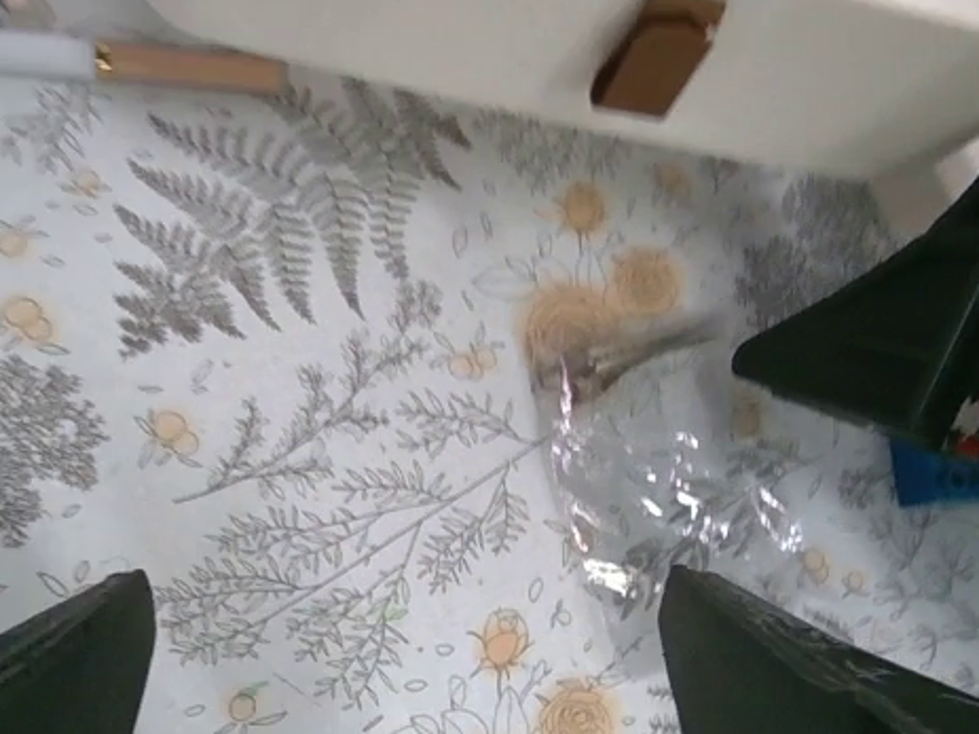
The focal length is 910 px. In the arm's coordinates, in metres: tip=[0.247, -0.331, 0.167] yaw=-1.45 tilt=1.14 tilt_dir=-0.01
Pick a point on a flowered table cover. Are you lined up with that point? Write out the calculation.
Flowered table cover: at (3, 339)
Going straight down, the gripper lands at: (277, 647)
Offset right in the image ≈ -0.092 m
Offset up in the image ≈ 0.095 m
Image right, in the arm's axes = (cos(yaw), sin(yaw)) = (cos(-1.45), sin(-1.45)) = (0.121, -0.993)
Image up, in the arm's axes = (-sin(yaw), cos(yaw)) = (0.993, 0.121)
Move = offset right × image right + offset up × image up = -0.092 × (0.121, -0.993) + 0.095 × (0.993, 0.121) = (0.083, 0.103) m
Goal = tip + move = (0.247, -0.331) + (0.083, 0.103) = (0.330, -0.228) m
Distance to move = √(0.083² + 0.103²) = 0.132 m
Lined up (within 0.02 m)? 0.132 ≥ 0.02, so no
